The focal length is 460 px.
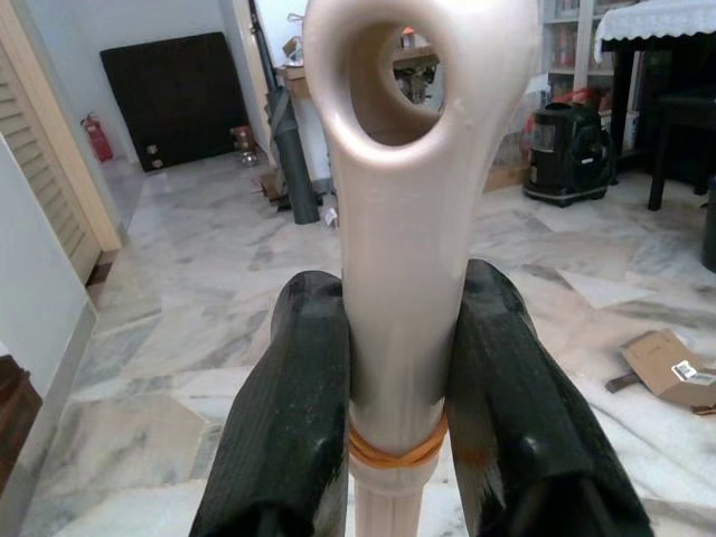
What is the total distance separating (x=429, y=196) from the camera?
63 millimetres

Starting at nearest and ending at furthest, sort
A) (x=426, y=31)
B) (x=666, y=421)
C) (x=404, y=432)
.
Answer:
(x=426, y=31) < (x=404, y=432) < (x=666, y=421)

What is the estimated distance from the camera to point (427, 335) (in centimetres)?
7.7

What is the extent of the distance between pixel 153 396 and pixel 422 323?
1422mm

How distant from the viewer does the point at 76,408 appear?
131.0 cm

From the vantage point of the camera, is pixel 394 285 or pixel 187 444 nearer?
pixel 394 285

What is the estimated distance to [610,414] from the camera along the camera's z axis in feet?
3.379

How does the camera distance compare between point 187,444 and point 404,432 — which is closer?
point 404,432

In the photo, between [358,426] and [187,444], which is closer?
[358,426]

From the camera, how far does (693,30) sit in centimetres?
158.6

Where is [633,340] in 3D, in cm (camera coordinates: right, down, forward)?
(73.0, 19.5, 122.7)

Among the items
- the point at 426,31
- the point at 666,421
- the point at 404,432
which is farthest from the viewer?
the point at 666,421

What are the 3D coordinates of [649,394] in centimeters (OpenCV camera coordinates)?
(66.8, 29.4, 106.1)

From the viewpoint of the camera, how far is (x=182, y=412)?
1235 millimetres

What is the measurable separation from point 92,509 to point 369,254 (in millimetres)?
1238

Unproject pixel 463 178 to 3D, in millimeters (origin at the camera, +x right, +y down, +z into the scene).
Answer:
(14, -12, 63)

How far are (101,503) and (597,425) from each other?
4.096ft

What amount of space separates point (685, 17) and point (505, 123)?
207.8 centimetres

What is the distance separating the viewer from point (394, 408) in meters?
0.087

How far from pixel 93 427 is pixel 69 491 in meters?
0.198

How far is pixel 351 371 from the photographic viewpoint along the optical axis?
8.6 centimetres

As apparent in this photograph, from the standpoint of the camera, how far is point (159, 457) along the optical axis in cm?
111.4
